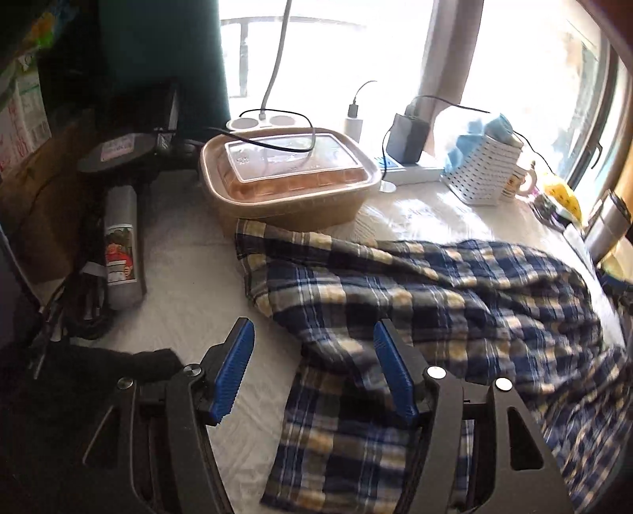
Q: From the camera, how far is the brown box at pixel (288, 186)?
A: 19.7 cm
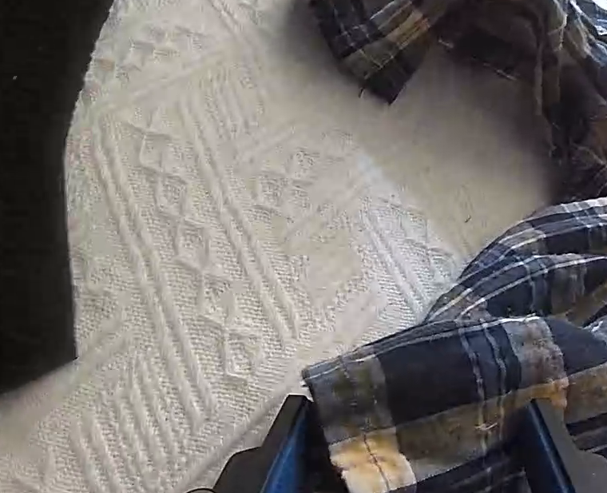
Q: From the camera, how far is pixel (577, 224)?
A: 14.8 cm
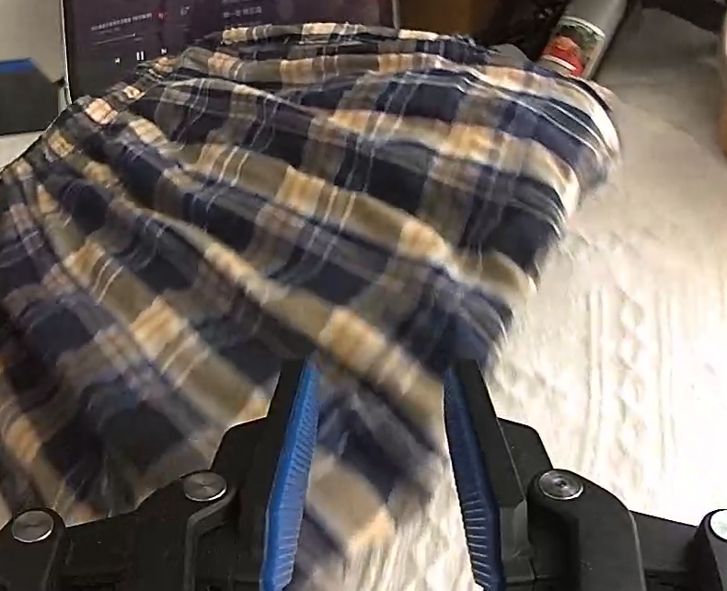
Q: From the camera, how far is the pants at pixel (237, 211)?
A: 18.9 cm
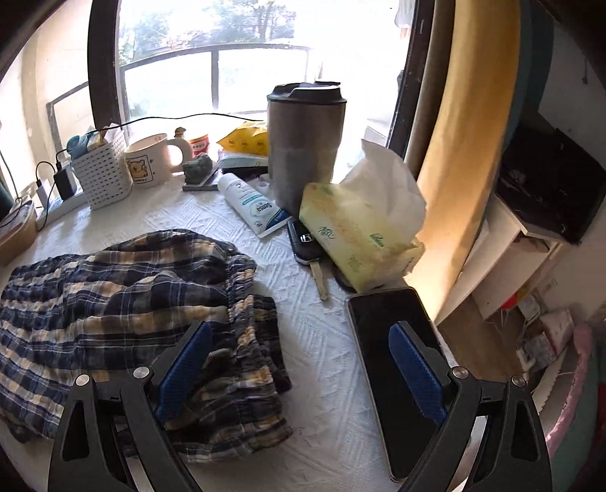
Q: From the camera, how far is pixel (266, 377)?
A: 11.5 cm
